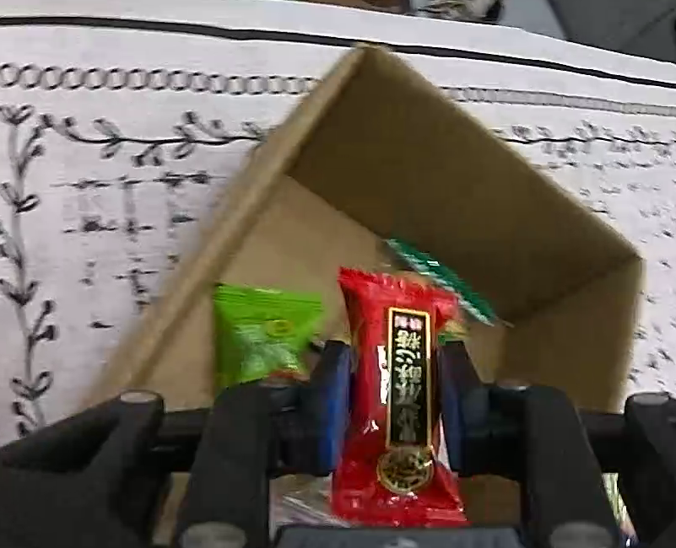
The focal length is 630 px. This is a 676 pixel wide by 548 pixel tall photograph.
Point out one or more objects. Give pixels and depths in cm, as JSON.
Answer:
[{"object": "red packet", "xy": [397, 395], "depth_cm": 13.5}, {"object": "green packet", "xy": [262, 332], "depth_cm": 23.7}, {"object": "white patterned cloth", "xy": [8, 168], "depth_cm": 22.9}]

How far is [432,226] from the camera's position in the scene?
0.277 m

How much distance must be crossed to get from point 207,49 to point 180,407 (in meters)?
0.173

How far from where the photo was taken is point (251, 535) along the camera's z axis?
0.066 meters

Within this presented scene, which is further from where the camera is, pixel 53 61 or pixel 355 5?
pixel 355 5

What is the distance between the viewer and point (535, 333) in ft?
0.926

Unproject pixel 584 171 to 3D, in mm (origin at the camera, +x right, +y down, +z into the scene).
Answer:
(167, -68, 399)

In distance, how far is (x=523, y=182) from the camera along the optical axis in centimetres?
23.8

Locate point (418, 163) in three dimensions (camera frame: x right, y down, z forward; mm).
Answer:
(33, -45, 253)

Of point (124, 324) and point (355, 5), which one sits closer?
point (124, 324)

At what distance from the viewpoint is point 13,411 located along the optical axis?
0.672ft

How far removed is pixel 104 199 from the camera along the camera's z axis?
9.85 inches

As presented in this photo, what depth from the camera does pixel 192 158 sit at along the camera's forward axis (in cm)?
27.5

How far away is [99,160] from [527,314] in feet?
0.690

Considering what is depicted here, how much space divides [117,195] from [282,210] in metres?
0.074

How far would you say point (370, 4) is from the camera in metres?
1.037
